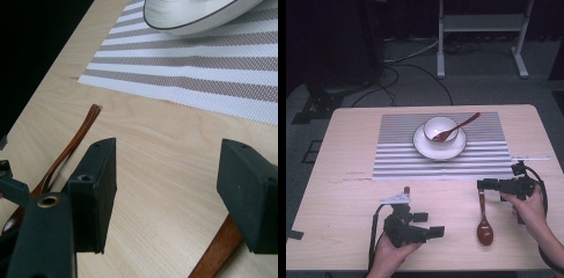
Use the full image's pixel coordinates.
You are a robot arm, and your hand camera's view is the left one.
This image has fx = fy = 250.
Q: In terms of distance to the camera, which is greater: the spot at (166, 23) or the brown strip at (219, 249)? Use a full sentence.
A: In terms of distance to the camera, between the spot at (166, 23) and the brown strip at (219, 249) the larger belongs to the spot at (166, 23).
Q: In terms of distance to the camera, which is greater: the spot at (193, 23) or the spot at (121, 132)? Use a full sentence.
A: In terms of distance to the camera, between the spot at (193, 23) and the spot at (121, 132) the larger belongs to the spot at (121, 132).
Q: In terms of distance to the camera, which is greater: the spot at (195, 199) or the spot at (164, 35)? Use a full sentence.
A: In terms of distance to the camera, between the spot at (195, 199) and the spot at (164, 35) the larger belongs to the spot at (164, 35).
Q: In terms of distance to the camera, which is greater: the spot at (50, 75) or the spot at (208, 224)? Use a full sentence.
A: In terms of distance to the camera, between the spot at (50, 75) and the spot at (208, 224) the larger belongs to the spot at (50, 75).
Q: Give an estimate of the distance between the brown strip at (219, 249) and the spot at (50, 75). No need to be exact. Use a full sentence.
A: The brown strip at (219, 249) and the spot at (50, 75) are 500mm apart.
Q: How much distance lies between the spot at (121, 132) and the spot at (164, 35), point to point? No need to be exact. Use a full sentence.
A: The distance separating the spot at (121, 132) and the spot at (164, 35) is roughly 123mm.
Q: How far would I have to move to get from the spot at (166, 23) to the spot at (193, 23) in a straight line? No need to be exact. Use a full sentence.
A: The segment joining the spot at (166, 23) and the spot at (193, 23) has a length of 70mm.
